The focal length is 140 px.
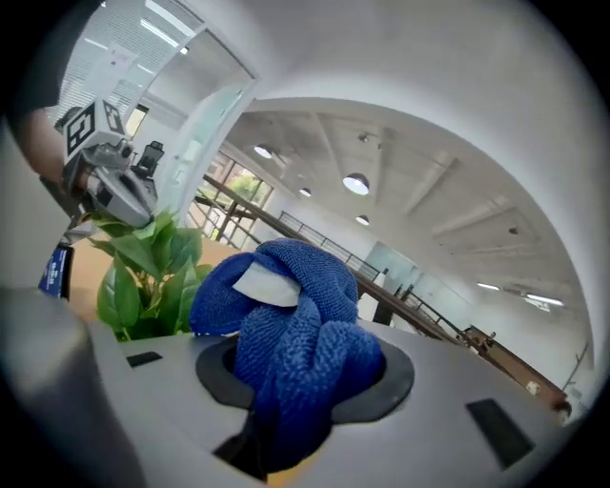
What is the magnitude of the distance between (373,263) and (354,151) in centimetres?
432.7

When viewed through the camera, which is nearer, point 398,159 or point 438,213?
point 398,159

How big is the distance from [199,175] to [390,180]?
15.623 ft

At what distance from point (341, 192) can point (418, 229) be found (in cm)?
350.3

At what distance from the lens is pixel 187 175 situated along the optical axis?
129.8 cm

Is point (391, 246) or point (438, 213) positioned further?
point (391, 246)

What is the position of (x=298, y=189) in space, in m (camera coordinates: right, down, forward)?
(-0.316, -2.418, 5.910)

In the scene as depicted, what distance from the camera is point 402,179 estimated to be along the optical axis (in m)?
3.465

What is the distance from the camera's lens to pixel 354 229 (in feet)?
19.273

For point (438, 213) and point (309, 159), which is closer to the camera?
point (438, 213)

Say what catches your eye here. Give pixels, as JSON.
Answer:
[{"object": "cloth", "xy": [296, 323]}]

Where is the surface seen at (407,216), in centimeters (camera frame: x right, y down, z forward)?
(408.0, -117.1, 507.1)

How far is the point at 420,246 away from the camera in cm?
487.3

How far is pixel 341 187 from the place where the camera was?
5441 millimetres

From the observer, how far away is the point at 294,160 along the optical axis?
15.456ft

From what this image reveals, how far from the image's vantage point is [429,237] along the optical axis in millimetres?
4740

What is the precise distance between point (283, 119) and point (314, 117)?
1.005m

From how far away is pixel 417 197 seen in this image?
3657mm
